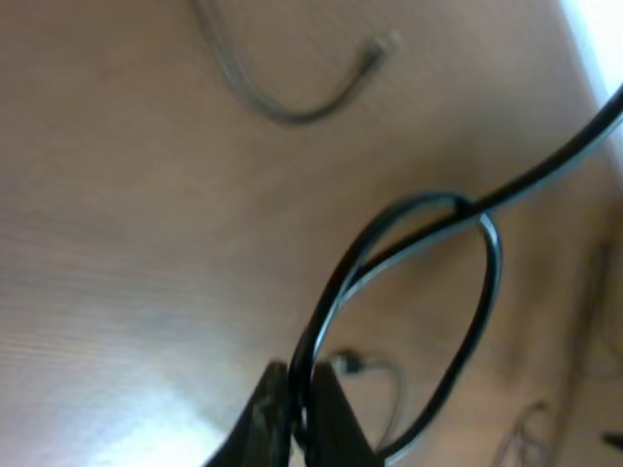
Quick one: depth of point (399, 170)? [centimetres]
32 centimetres
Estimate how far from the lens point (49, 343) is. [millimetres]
173 millimetres
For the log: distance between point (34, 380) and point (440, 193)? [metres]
0.29 metres
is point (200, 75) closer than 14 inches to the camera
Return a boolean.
true
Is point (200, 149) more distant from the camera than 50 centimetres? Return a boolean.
false
